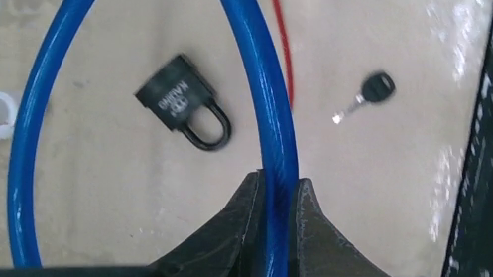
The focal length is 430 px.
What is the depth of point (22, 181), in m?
0.189
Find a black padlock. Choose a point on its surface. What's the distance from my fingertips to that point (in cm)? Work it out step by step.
Where the fingertips would meet: pixel (281, 185), depth ≈ 14.8 cm
Black padlock: pixel (176, 91), depth ≈ 37.3 cm
Forward = object depth - fingertip depth = 37.3 - 14.8 = 22.5 cm
Right of the fingertips ≈ -10.4 cm
Down from the fingertips ≈ -4.4 cm
Distance = √(forward² + right² + down²) = √(22.5² + (-10.4)² + (-4.4)²) = 25.2 cm
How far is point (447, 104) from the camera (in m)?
0.385
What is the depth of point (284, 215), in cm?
13.7
